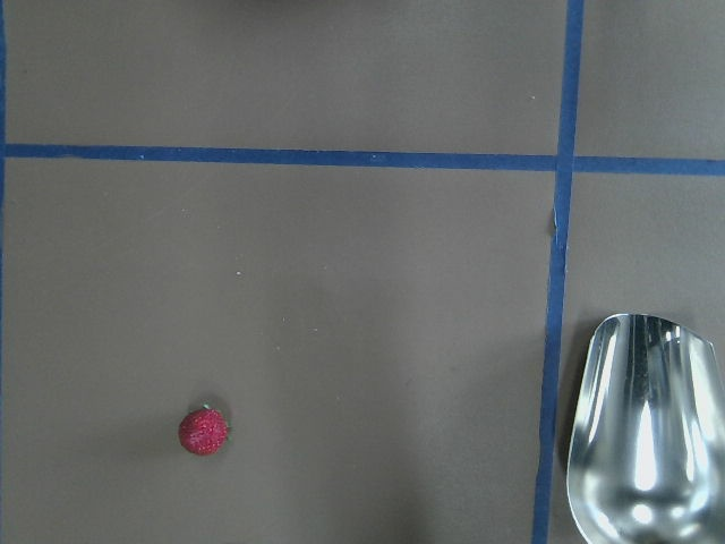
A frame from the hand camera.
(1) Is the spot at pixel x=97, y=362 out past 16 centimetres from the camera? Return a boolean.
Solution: true
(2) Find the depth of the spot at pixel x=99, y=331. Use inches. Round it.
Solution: The depth is 15 inches.
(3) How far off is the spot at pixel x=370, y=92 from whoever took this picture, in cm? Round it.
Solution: The spot at pixel x=370, y=92 sits about 35 centimetres away.
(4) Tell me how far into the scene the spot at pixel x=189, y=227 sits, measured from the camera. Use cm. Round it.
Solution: Roughly 37 centimetres.
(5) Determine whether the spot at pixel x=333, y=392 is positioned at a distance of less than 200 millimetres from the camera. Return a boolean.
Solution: false
